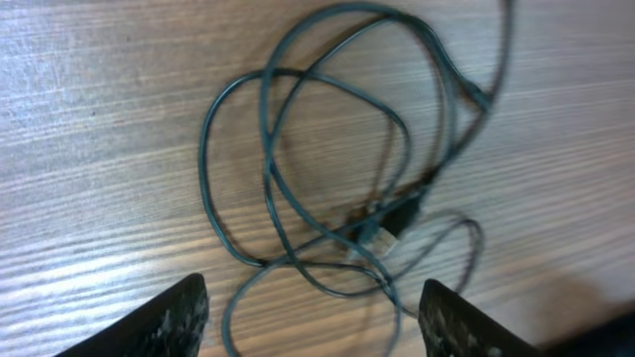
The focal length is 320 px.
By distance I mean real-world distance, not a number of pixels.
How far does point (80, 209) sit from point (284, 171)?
10.2cm

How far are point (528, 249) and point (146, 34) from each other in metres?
0.31

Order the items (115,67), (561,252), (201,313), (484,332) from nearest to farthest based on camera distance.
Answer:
(484,332), (201,313), (115,67), (561,252)

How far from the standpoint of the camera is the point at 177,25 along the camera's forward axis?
144mm

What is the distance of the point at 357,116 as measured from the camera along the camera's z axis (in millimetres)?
184

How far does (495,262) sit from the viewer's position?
262 mm

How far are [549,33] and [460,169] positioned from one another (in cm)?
10.3

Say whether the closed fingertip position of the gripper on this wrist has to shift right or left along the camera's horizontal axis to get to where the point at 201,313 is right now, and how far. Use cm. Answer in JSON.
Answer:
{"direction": "left", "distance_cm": 3.2}

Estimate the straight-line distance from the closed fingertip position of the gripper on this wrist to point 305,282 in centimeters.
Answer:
12.1

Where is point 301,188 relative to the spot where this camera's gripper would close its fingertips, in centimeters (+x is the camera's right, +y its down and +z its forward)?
(-0.9, -2.8, 9.3)

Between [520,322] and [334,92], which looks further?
[520,322]

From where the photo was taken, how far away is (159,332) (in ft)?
0.22

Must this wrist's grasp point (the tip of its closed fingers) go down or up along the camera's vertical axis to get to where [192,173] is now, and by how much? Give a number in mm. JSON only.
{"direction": "up", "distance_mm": 37}

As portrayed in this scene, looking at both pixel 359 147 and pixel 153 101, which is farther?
pixel 359 147

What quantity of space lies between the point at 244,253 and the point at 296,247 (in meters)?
0.03

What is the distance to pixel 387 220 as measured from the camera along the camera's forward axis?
0.693ft

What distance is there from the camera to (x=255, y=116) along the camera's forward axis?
0.17 meters

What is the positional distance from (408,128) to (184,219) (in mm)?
140

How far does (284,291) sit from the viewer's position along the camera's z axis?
0.683 ft

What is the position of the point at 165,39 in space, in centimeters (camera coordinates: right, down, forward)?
(-6.9, -6.3, 14.4)

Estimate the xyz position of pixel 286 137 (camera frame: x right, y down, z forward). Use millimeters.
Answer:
(-17, -23, 176)

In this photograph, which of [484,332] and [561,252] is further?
[561,252]

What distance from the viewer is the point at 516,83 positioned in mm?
211

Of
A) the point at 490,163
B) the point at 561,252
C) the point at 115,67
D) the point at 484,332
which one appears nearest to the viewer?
the point at 484,332

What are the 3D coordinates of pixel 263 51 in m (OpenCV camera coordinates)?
(-0.027, -0.063, 0.158)

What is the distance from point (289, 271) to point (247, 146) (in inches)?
3.35

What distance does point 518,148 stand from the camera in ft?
0.75
